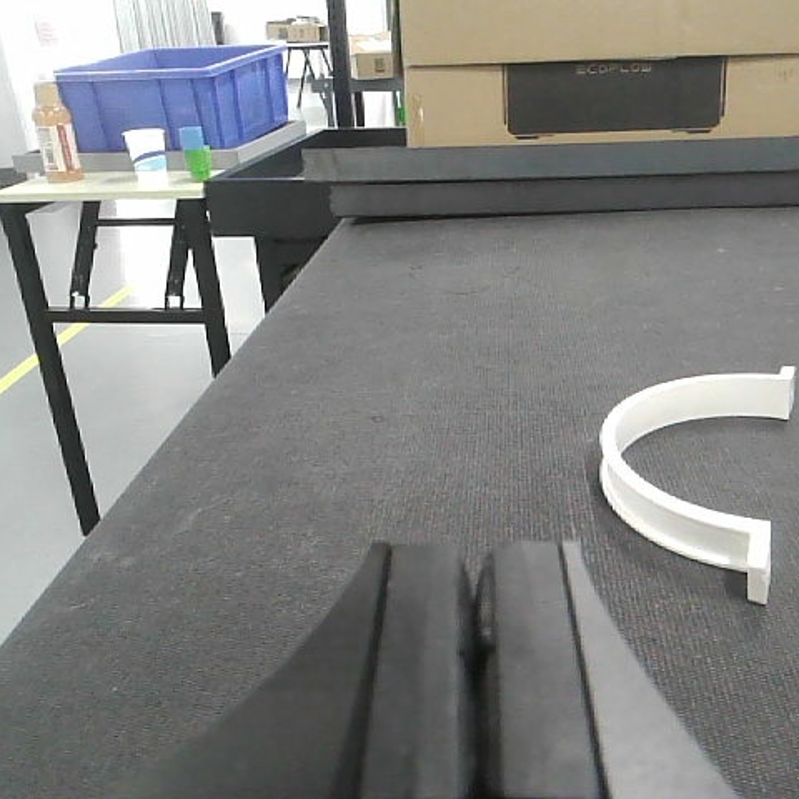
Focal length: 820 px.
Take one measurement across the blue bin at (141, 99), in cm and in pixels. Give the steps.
True size: about 49.0 cm
Edges: (64, 102), (285, 96)
Size in the image = sqrt((285 - 64)^2 + (102 - 96)^2) = 221 px
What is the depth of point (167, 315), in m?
1.64
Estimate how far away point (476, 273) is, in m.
0.78
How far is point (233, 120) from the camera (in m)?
1.72
